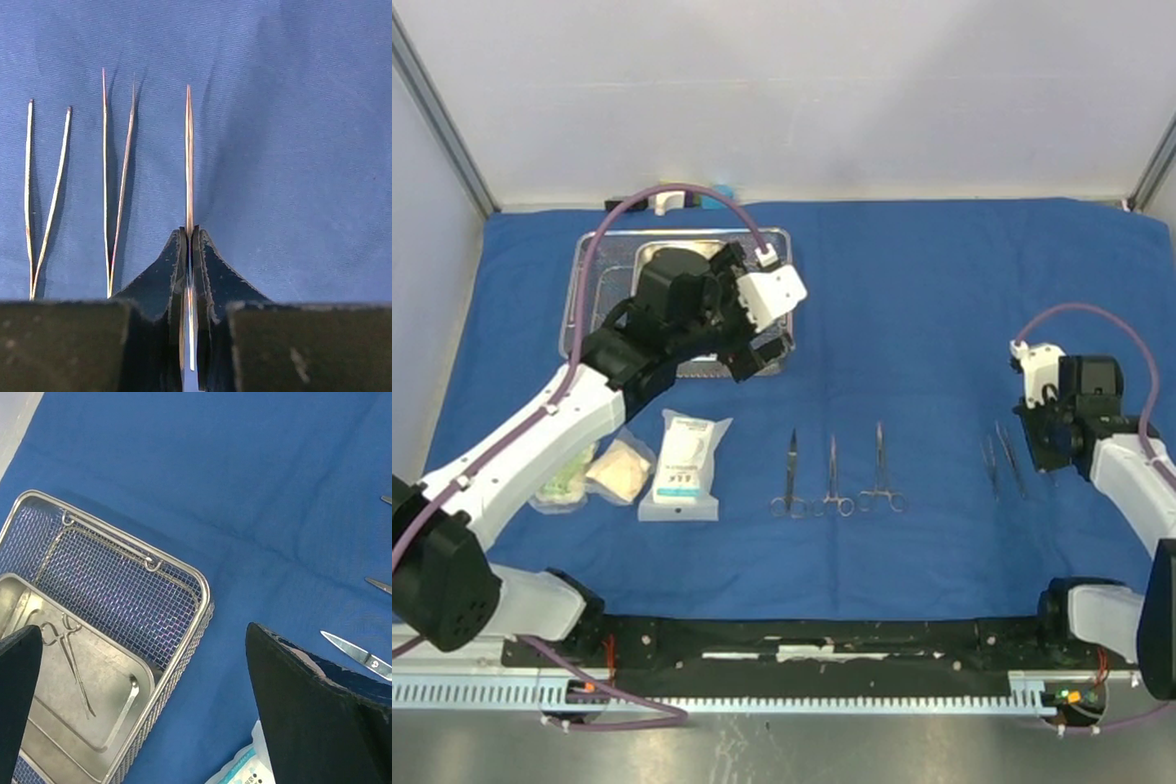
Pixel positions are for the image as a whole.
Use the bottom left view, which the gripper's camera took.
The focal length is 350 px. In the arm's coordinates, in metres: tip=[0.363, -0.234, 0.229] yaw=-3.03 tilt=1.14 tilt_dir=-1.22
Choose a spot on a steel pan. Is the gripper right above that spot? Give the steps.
Steel pan: at (7, 613)
Going straight down, the gripper lands at: (244, 647)
Gap right in the image: about -0.288 m
Gap up in the image: about 0.047 m
Image right, in the arm's axes = (cos(yaw), sin(yaw)) = (cos(-3.03), sin(-3.03)) = (-0.994, -0.111)
Image up, in the arm's axes = (-sin(yaw), cos(yaw)) = (0.111, -0.994)
Move = gap right * image right + gap up * image up = -0.288 * (-0.994, -0.111) + 0.047 * (0.111, -0.994) = (0.291, -0.015) m
Target = tip + move = (0.363, -0.234) + (0.291, -0.015) = (0.654, -0.249) m
Distance to move = sqrt(0.291^2 + (-0.015)^2) = 0.291 m
Lined up (within 0.02 m)? 0.291 >= 0.02, so no
